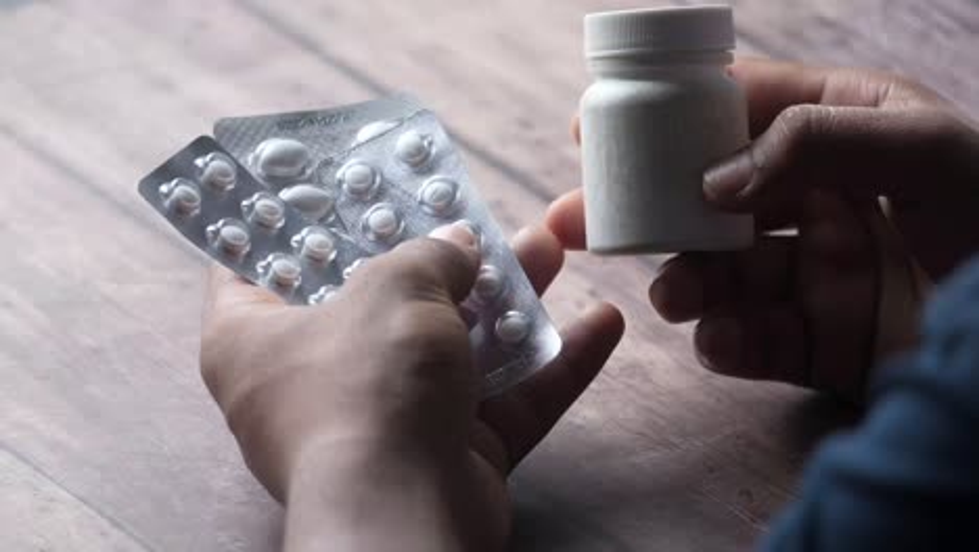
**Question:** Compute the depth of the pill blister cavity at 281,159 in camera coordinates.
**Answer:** approx. 857 mm

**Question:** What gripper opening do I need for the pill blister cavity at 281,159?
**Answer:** approx. 13 mm

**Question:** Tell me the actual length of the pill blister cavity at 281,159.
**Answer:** approx. 19 mm

